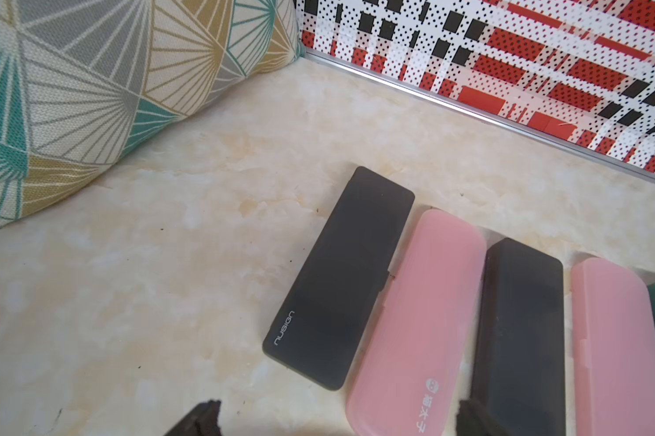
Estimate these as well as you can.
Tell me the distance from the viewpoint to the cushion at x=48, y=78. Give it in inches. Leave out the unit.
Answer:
7.1
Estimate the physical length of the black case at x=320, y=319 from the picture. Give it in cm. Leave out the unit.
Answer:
19.0
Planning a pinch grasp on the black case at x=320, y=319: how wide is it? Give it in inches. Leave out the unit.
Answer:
2.6
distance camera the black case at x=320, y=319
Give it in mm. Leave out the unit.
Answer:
236
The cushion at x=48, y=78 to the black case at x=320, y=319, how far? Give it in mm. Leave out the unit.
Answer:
230
